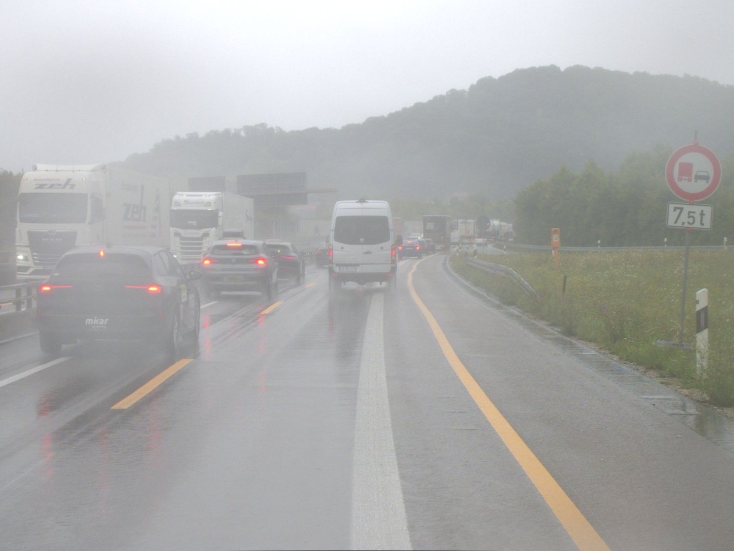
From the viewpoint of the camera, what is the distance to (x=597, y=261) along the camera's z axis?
67.6 ft

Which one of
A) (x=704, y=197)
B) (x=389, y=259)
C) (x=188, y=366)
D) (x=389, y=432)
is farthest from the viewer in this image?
(x=389, y=259)

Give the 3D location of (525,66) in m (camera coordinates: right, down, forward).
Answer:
(2.06, -2.70, 20.49)

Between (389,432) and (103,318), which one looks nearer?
(389,432)

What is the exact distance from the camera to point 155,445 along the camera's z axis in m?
19.2

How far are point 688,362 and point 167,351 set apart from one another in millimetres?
6317

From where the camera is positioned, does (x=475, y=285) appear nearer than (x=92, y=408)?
No

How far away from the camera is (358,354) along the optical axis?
44171mm

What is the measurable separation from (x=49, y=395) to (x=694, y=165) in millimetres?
8669

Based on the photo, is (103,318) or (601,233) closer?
(103,318)

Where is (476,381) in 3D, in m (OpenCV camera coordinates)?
(1.22, 1.16, 17.44)

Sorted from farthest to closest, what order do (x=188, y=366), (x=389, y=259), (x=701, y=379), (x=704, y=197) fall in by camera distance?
(x=389, y=259), (x=704, y=197), (x=188, y=366), (x=701, y=379)

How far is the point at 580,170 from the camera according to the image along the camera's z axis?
2068 cm

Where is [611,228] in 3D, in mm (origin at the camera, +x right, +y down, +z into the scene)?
(3205, -609, 20637)

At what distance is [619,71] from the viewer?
2041cm

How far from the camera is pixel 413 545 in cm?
796

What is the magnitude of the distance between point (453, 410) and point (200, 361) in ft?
11.3

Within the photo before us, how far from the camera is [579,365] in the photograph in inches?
812

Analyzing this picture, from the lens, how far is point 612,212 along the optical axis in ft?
67.7

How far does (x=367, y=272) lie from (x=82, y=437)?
82.9ft

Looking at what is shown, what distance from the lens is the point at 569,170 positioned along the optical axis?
67.9 feet

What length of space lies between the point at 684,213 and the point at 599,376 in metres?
2.37

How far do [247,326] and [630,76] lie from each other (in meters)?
20.1
